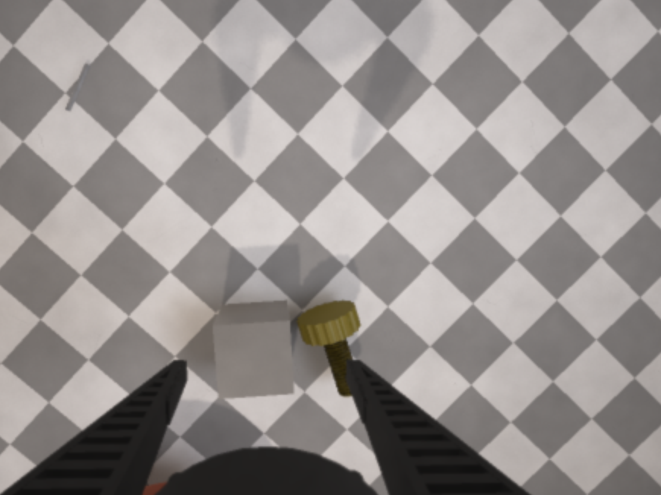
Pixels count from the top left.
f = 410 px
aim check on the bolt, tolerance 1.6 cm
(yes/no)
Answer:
no
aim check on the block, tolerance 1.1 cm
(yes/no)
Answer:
no
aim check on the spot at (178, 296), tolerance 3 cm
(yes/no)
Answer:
no
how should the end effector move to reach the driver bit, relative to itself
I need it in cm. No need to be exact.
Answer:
It needs 12 cm to the left, 13 cm up and 11 cm forward.
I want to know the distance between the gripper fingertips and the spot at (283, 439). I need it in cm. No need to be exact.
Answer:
Roughly 15 cm.
